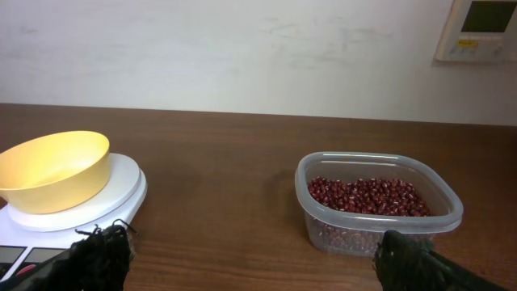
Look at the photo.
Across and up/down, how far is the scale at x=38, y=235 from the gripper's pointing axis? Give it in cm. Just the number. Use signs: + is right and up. -22.9, -12.8
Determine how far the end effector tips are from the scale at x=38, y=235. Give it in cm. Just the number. 29.5
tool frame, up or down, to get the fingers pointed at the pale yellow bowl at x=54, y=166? down
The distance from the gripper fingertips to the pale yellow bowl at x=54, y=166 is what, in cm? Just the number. 35.9
